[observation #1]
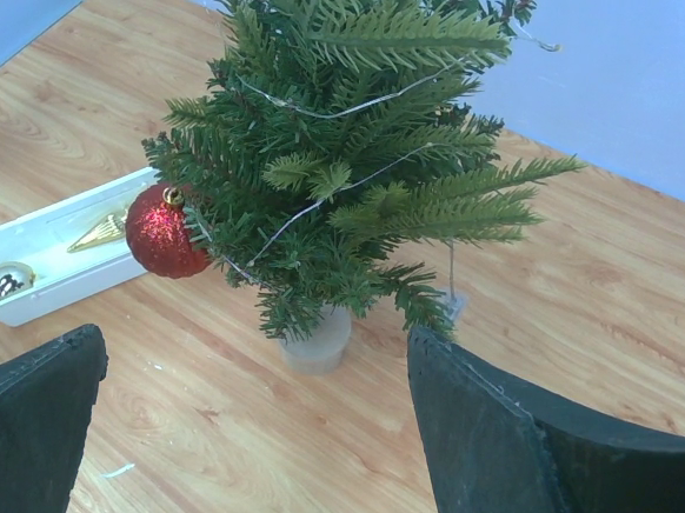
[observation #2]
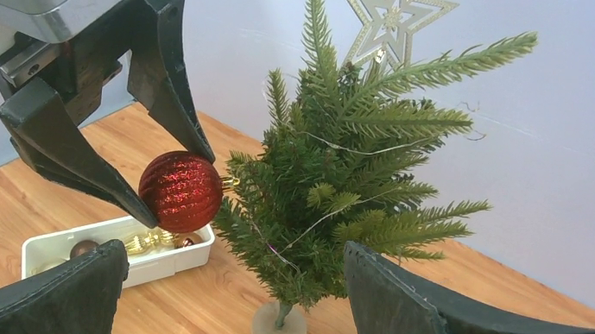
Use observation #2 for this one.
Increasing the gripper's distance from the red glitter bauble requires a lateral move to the right.
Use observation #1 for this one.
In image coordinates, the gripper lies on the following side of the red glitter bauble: right.
